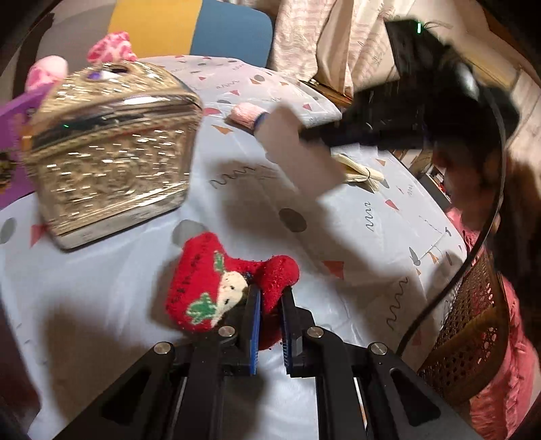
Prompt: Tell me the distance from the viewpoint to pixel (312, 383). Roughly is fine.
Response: 0.11 metres

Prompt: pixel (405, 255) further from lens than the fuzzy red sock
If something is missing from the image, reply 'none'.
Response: yep

